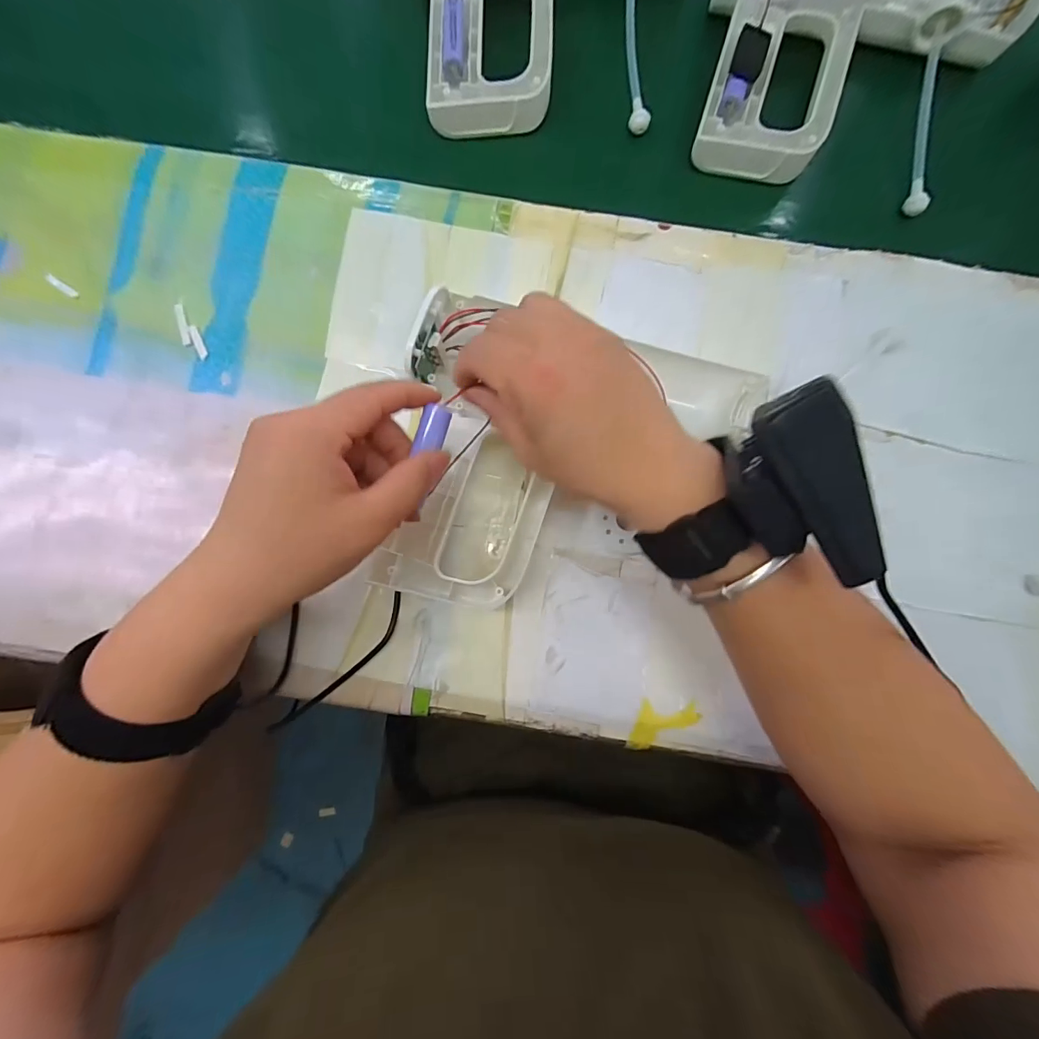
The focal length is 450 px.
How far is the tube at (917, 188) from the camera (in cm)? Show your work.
Endpoints: (939, 43), (910, 218)
Actual span: about 12.5 cm
Apparent span = sqrt((939 - 910)^2 + (218 - 43)^2) = 177 px
Depth = focal length * actual span / apparent span = 450 * 12.5 / 177 = 31.8 cm
